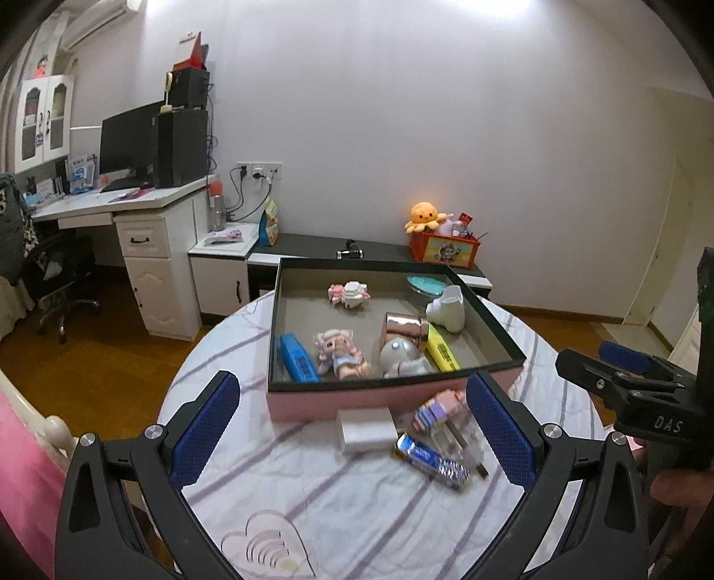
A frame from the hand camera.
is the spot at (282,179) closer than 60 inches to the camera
yes

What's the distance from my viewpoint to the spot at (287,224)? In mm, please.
1443 millimeters

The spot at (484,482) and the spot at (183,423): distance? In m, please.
0.255 meters

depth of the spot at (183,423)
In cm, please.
6.9 centimeters

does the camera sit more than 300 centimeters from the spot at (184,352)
no

